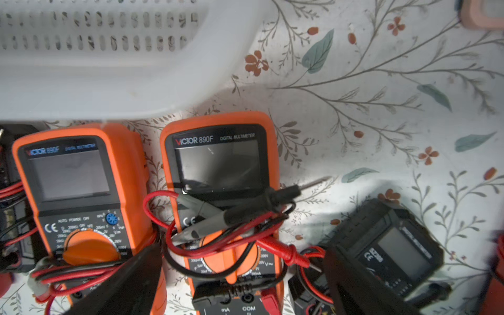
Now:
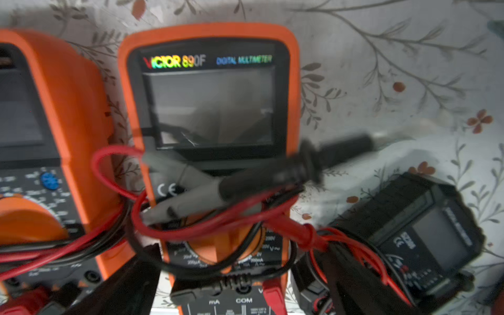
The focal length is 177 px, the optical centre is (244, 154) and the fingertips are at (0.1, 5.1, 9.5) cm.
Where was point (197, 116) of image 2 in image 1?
[208, 172]
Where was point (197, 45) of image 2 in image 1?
[207, 130]
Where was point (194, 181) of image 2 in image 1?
[208, 213]
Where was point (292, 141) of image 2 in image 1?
[273, 184]
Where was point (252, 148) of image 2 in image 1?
[247, 191]
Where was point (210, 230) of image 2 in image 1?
[219, 249]
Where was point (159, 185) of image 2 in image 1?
[184, 218]
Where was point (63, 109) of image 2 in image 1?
[122, 171]
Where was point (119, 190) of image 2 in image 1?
[159, 223]
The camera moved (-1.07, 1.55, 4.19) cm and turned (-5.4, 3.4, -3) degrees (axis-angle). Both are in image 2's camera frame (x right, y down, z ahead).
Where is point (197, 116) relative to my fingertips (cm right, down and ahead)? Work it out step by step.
Same point in image 1: (208, 172)
Lens distortion: small, but non-square pixels can throw off triangulation
Depth: about 8.7 cm
Right of the camera: about -2.3 cm
Down from the camera: about -1.7 cm
Offset = (right, down, depth) - fingertips = (-2.3, -1.7, 8.7) - (0.1, 5.1, 9.5) = (-2.4, -6.8, -0.8) cm
If I closed now, would that point be between the fingertips? no
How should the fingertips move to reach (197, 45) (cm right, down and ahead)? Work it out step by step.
Same point in image 1: (207, 130)
Lens distortion: small
Without the rotation = (207, 130) rotated by (5.4, -3.4, 3) degrees = (197, 110)
Disparity in y = 110 - 45 = 65 px
Pixels from centre = 110 - 154 = -44 px
Depth = (focal length * move down - pixels from centre * move ahead) / disparity = (177 * 1.55 - (-44) * 4.19) / 65 = (274.35 - (-184.36)) / 65 = 458.71 / 65 = 7.1 cm
Right of the camera: about -1.9 cm
Down from the camera: about -4.1 cm
Offset = (right, down, depth) - fingertips = (-1.9, -4.1, 7.1) - (0.1, 5.1, 9.5) = (-2.0, -9.2, -2.4) cm
If I closed now, would that point be between the fingertips? no
